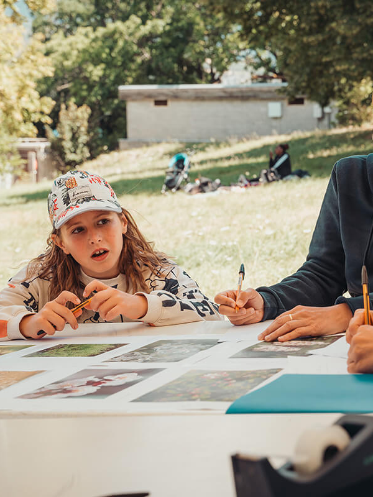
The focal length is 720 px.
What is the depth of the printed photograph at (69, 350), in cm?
191.2
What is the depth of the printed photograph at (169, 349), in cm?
179.2
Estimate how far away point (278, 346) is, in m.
1.705
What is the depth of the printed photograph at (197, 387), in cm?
137.0
